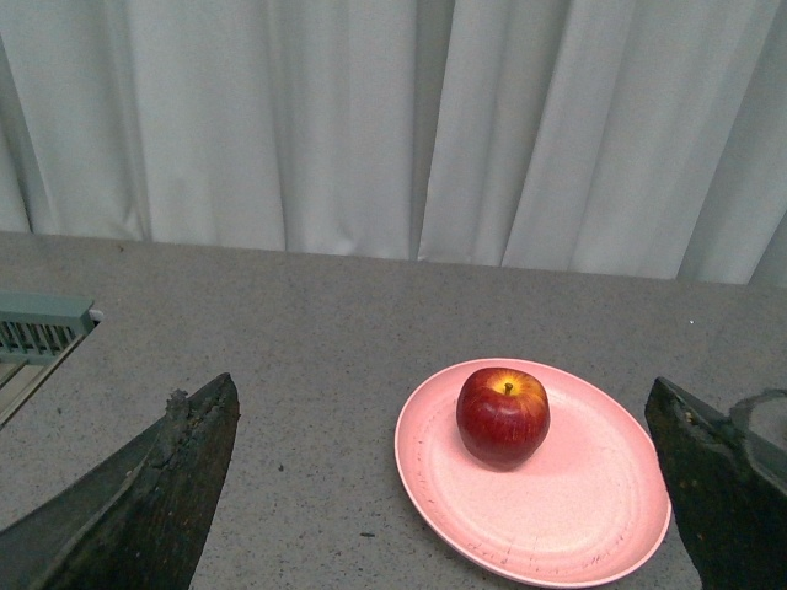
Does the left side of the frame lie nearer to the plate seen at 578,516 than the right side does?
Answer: No.
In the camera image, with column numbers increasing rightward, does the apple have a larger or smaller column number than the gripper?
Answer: Larger.
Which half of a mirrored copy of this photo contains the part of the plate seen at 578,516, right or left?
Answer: Left.
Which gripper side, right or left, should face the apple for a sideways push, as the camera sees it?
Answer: Right.
